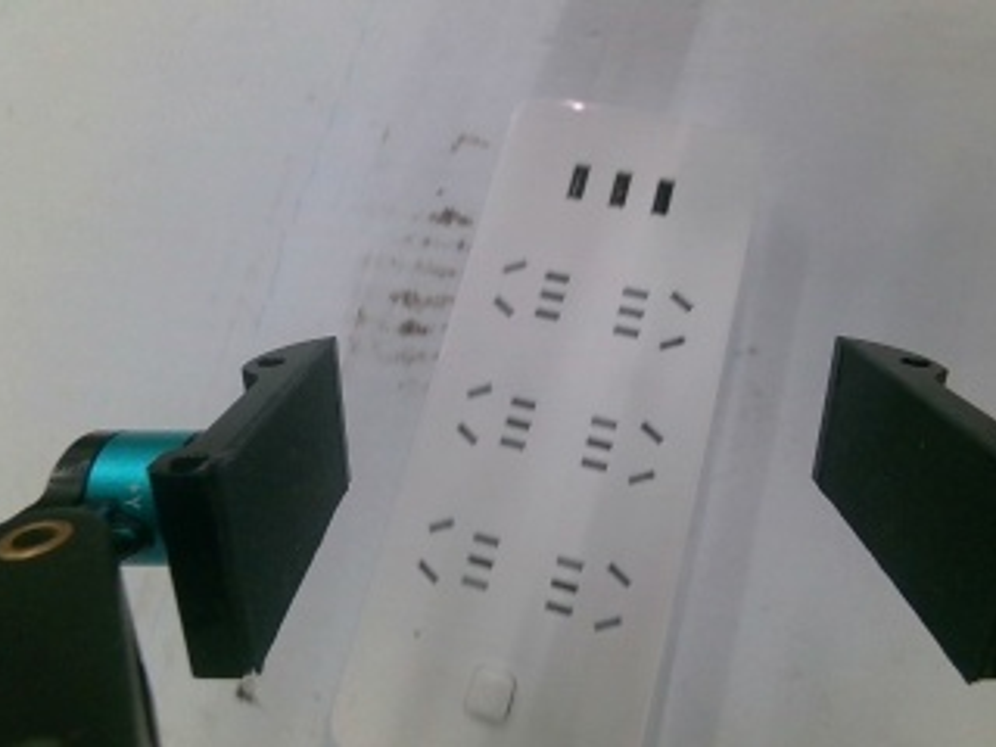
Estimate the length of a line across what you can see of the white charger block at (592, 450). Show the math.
True size: about 8.3 cm
Edge pixels: (426, 417), (697, 472)
Apparent size = sqrt((697 - 426)^2 + (472 - 417)^2) = 277 px
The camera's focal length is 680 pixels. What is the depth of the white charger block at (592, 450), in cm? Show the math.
Distance = focal length * true size / apparent size = 680 * 8.3 / 277 = 20.4 cm
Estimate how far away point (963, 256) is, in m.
0.23
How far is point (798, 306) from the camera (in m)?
0.23
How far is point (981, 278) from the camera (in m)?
0.23
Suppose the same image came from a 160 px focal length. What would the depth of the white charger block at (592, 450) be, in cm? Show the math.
Distance = focal length * true size / apparent size = 160 * 8.3 / 277 = 4.8 cm
